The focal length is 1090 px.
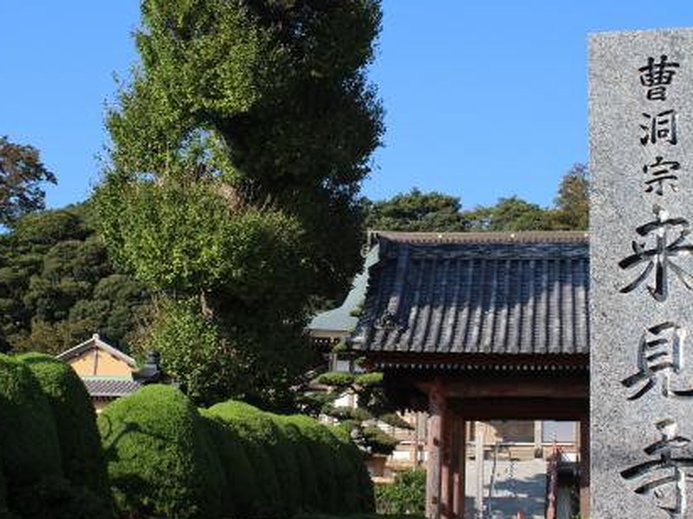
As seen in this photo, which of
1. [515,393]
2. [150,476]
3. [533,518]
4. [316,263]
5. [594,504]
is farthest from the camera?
[533,518]

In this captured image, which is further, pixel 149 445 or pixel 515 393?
pixel 515 393

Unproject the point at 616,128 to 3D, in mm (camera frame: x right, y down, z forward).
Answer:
(1819, -881, 7354)

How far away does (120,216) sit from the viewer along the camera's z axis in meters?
19.9

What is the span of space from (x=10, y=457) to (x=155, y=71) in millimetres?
12323

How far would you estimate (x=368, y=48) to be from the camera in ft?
68.6

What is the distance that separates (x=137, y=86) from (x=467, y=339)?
27.0ft

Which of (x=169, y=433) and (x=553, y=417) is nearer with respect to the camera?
(x=169, y=433)

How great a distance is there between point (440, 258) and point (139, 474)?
356 inches

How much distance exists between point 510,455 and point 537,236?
28.4 ft

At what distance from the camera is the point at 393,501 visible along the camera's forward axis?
27806 millimetres

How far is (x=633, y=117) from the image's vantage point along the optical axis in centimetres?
735

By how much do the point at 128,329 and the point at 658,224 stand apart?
4207 cm

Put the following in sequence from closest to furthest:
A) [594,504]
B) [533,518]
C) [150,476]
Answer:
[594,504]
[150,476]
[533,518]

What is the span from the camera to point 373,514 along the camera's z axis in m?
17.5

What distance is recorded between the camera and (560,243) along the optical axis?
64.3 feet

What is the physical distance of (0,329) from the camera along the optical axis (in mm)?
42054

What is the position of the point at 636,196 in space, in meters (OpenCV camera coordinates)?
(1.92, -0.42, 7.21)

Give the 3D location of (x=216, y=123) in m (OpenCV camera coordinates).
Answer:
(-2.41, -2.52, 20.26)

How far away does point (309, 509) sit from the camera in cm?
1554

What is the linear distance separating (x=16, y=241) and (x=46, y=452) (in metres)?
44.0

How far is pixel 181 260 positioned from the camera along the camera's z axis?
18.6 metres

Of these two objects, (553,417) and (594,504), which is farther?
(553,417)
